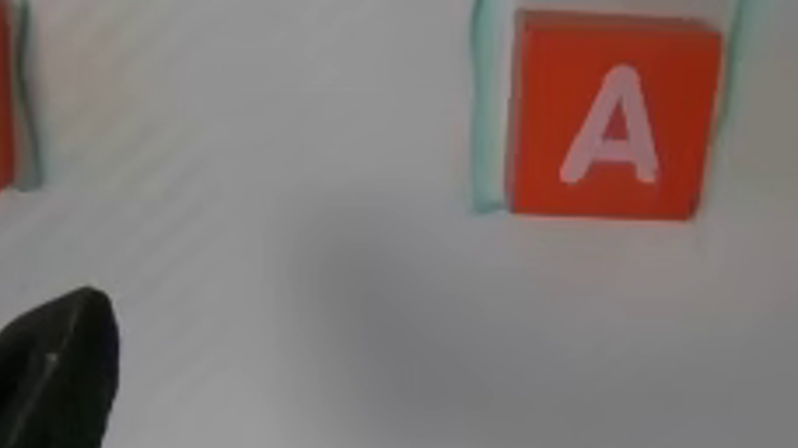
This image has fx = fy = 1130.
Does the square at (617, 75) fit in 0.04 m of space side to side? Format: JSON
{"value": true}

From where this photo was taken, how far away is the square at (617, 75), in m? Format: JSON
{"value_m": 0.168}

